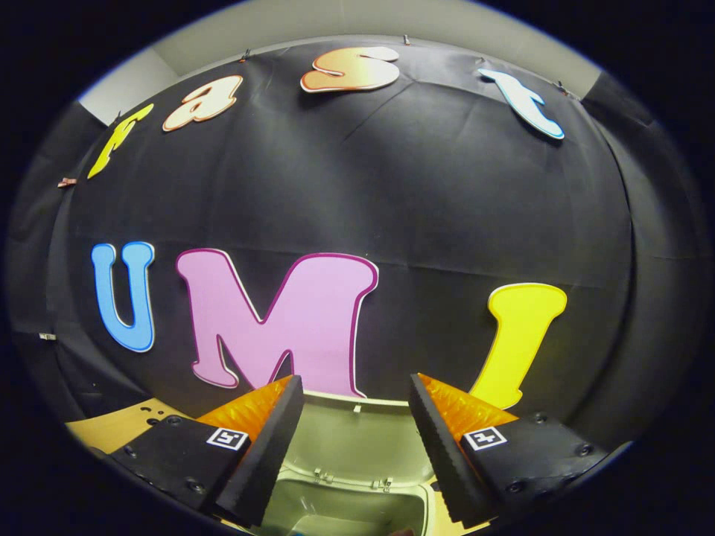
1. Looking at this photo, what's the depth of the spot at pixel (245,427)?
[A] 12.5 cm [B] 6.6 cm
B
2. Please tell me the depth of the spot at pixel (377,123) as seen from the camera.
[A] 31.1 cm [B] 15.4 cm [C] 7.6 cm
A
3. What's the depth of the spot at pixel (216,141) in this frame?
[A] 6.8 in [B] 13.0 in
B
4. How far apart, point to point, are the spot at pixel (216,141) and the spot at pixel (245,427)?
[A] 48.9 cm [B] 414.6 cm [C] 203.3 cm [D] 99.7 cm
A
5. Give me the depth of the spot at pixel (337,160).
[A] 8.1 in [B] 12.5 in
B
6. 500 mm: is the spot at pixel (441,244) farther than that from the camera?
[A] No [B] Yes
A
